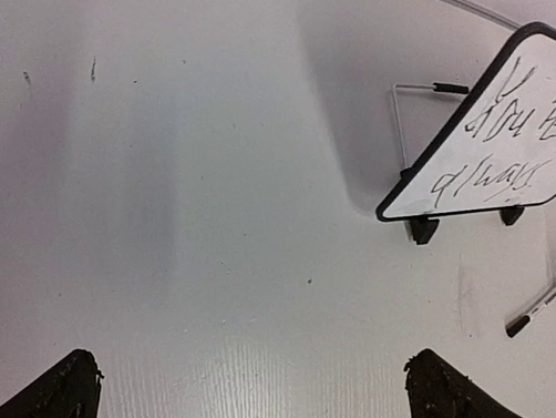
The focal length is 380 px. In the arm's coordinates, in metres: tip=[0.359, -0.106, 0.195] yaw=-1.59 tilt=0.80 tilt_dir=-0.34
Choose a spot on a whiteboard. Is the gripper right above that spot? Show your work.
Whiteboard: at (539, 115)
Where the gripper would land: (180, 322)
Error right in the picture ≈ 0.234 m
Error up in the picture ≈ 0.137 m
Picture right, in the arm's axes = (cos(yaw), sin(yaw)) = (cos(-1.59), sin(-1.59)) = (-0.019, -1.000)
Picture up, in the arm's axes = (-sin(yaw), cos(yaw)) = (1.000, -0.019)
Move = error right · picture right + error up · picture up = 0.234 · (-0.019, -1.000) + 0.137 · (1.000, -0.019) = (0.133, -0.237) m
Goal = tip + move = (0.359, -0.106) + (0.133, -0.237) = (0.492, -0.343) m
Distance to move = √(0.133² + (-0.237)²) = 0.272 m
Lined up (within 0.02 m)? 0.272 ≥ 0.02, so no
